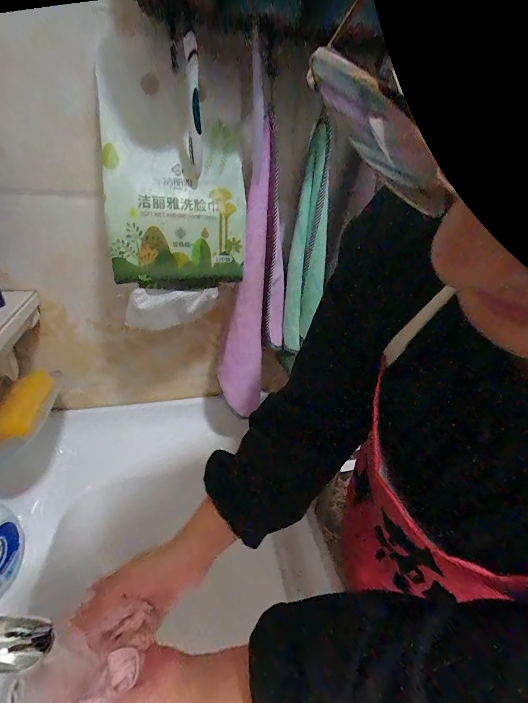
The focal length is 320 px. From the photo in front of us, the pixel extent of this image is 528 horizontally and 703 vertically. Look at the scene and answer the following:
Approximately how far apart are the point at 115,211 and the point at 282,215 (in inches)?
8.42

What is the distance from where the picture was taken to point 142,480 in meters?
0.541

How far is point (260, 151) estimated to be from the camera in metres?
0.381

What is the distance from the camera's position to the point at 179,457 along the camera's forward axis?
22.39 inches

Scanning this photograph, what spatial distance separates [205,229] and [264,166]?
11.2 cm

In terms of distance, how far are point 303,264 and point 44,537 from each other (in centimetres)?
53.4

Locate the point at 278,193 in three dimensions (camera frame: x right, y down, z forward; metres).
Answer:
(0.018, -0.208, 0.424)

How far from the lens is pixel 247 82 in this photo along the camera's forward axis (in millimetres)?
334

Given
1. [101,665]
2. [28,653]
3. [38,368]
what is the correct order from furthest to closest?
[38,368]
[101,665]
[28,653]

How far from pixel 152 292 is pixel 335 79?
0.323 metres

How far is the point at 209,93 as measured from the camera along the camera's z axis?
0.320 metres

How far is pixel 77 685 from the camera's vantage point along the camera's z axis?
31.9cm

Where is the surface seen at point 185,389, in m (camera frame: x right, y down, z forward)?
(-0.146, 0.070, 0.603)

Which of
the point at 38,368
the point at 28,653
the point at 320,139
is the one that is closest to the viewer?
the point at 28,653

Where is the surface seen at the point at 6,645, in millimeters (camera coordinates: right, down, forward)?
(-213, 243, 267)

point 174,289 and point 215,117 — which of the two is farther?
point 174,289

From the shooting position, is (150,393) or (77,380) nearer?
(77,380)

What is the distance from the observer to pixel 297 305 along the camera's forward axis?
50.0 centimetres

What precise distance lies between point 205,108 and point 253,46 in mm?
76

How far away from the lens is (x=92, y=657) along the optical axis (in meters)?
0.330

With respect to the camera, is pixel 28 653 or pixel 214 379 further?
pixel 214 379

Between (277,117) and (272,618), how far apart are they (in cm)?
52.3

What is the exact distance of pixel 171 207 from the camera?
0.359 metres
